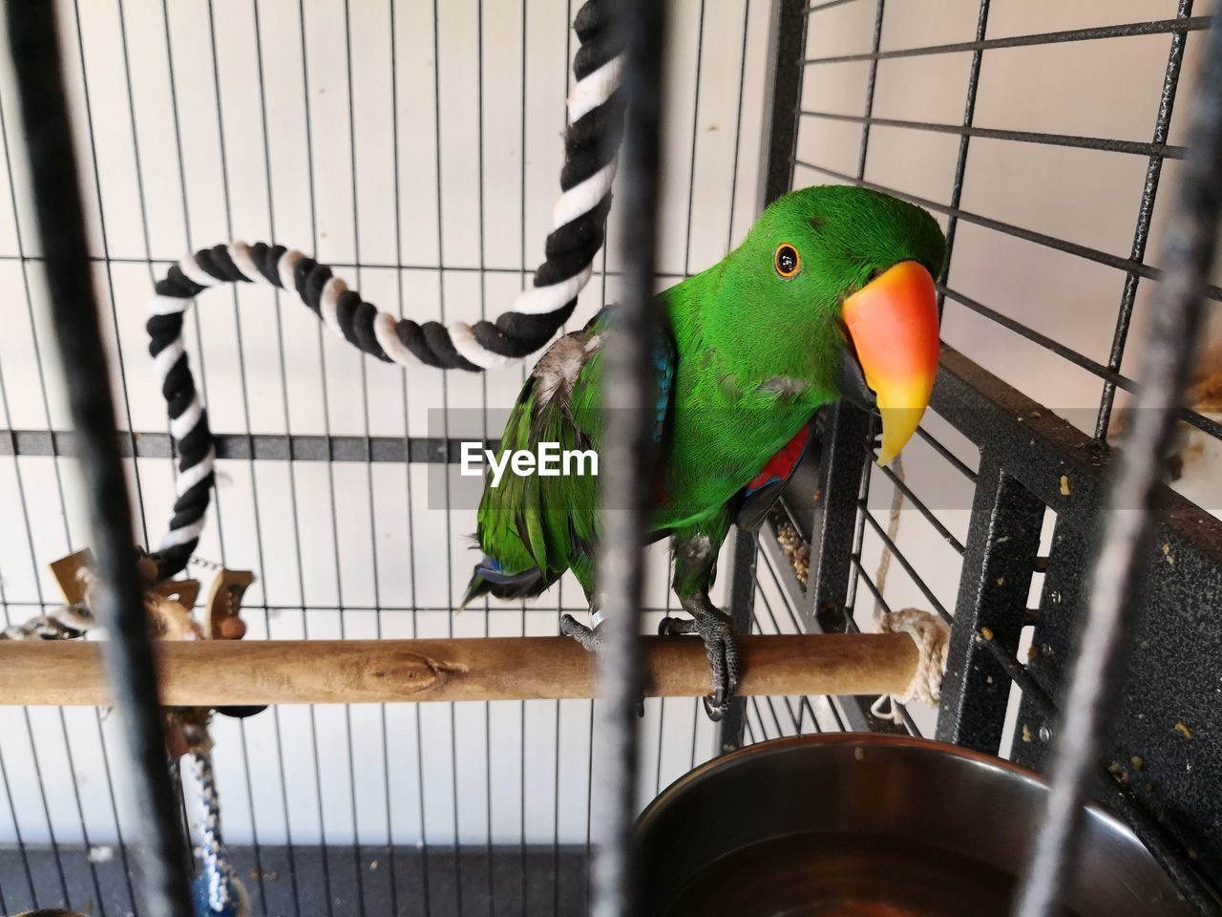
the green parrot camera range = 42.2 cm.
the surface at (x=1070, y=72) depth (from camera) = 53.0 cm.
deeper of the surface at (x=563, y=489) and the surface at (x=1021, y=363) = The surface at (x=1021, y=363).
